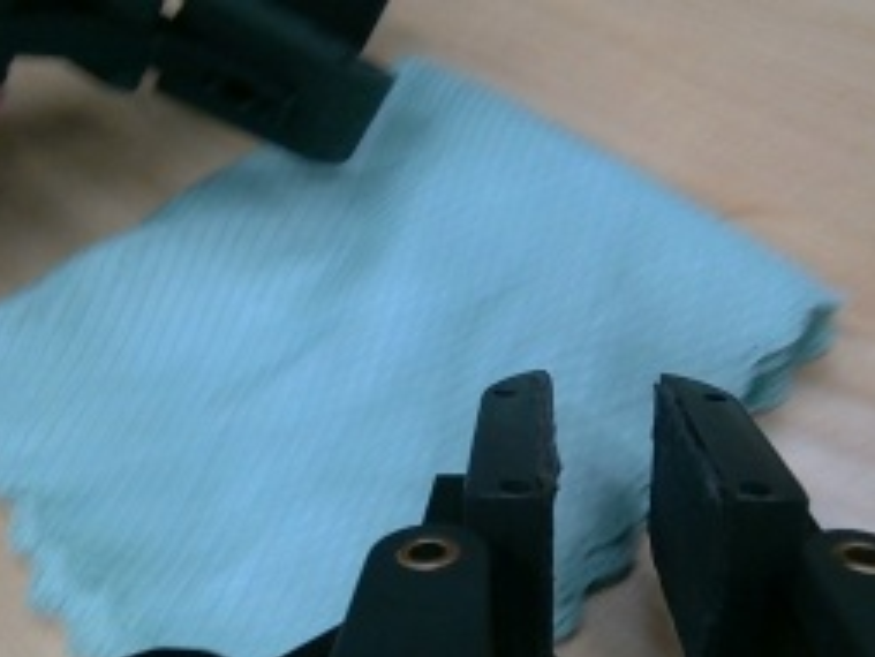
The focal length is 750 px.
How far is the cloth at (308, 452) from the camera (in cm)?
13.5
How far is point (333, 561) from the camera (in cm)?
12.0
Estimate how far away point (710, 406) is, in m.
0.09
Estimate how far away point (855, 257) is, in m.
0.14
